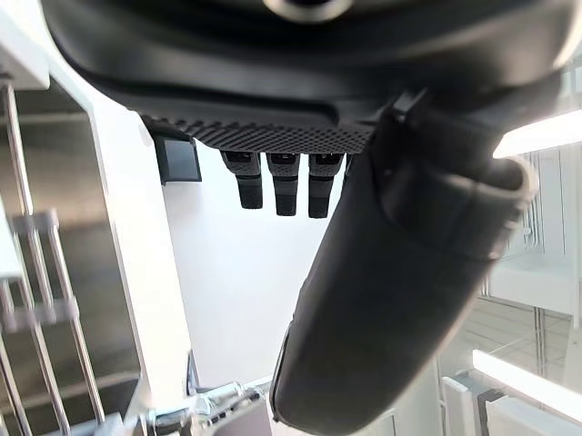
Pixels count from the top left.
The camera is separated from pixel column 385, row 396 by 6.8 centimetres.
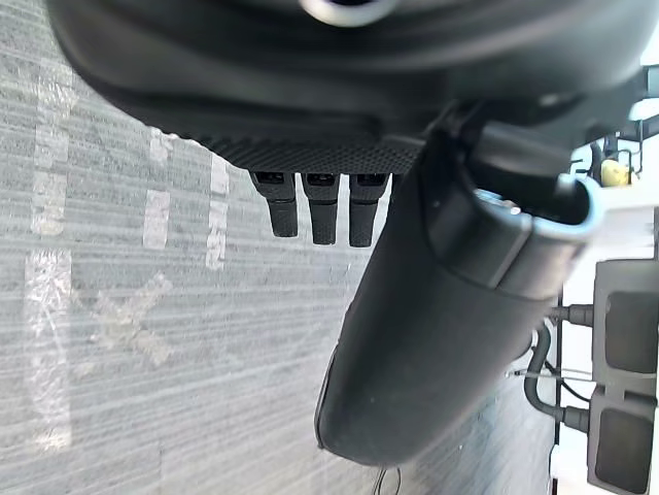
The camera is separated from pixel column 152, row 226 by 56.3 centimetres.
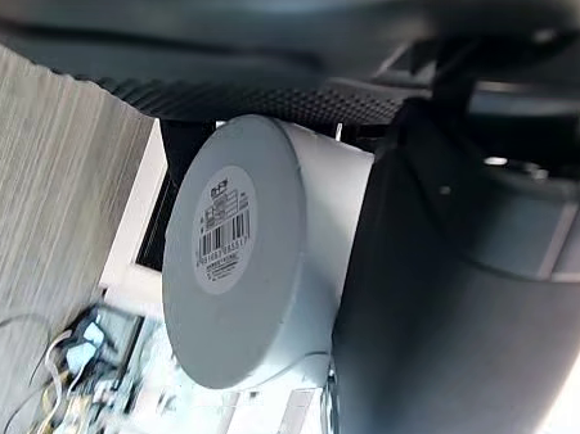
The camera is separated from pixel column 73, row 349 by 135.5 centimetres.
